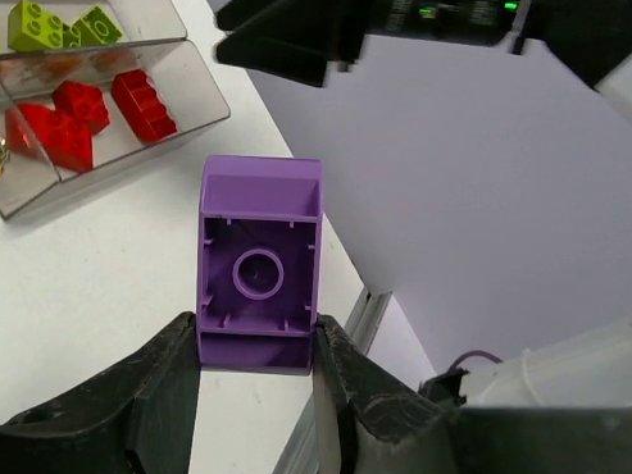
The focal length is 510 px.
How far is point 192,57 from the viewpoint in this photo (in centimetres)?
46.3

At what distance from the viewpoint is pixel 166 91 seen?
1.596 ft

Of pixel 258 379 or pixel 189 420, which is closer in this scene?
pixel 189 420

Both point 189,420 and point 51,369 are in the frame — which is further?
point 51,369

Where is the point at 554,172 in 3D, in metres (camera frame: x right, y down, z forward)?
(0.296, -0.080, 0.656)

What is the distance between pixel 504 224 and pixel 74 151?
55.3 centimetres

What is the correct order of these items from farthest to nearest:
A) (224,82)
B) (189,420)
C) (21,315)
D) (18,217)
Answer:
1. (224,82)
2. (18,217)
3. (21,315)
4. (189,420)

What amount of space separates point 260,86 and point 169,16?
0.865 feet

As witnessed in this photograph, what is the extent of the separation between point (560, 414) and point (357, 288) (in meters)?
0.686

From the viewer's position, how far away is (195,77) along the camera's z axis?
470 mm

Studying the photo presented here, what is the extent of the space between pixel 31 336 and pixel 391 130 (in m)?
0.524

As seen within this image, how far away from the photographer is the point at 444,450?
41mm

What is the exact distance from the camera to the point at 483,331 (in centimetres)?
77.8

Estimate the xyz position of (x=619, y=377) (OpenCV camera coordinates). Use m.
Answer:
(0.239, 0.111, 0.408)

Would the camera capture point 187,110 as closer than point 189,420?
No

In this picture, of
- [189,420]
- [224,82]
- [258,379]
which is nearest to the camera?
[189,420]

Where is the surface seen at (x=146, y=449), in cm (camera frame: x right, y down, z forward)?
(-2.9, 3.6, 8.1)

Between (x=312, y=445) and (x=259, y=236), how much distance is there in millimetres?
424

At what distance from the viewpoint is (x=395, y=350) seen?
739mm

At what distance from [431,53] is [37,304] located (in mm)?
533

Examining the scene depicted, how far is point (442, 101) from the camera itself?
2.168 feet

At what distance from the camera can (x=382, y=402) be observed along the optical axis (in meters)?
0.081

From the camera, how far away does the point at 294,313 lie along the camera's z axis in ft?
0.454
